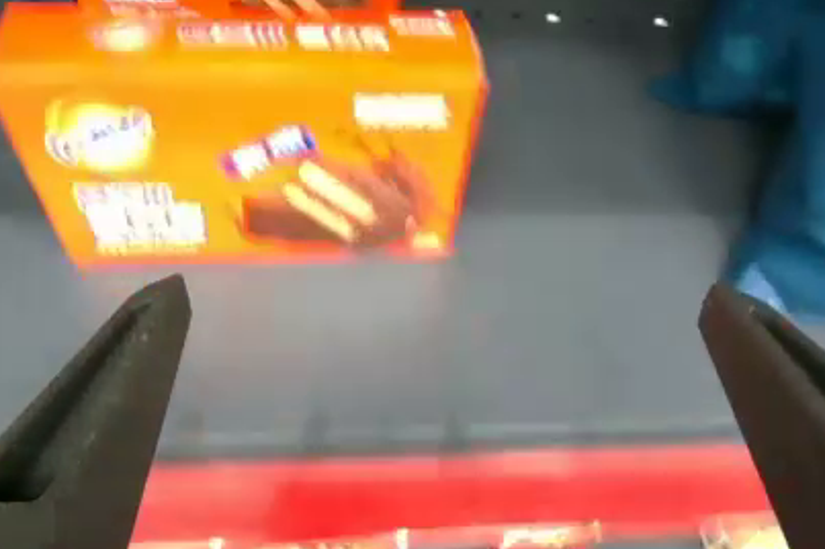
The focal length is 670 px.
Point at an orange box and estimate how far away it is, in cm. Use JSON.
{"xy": [226, 138], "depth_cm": 26.3}
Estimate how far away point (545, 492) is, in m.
0.283
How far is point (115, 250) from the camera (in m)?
0.305
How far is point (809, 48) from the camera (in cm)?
32.0
